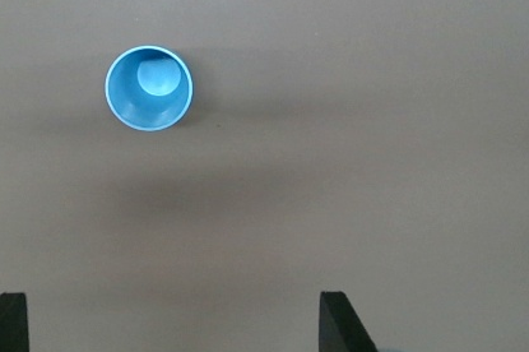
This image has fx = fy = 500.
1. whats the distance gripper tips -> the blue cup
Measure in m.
0.398 meters
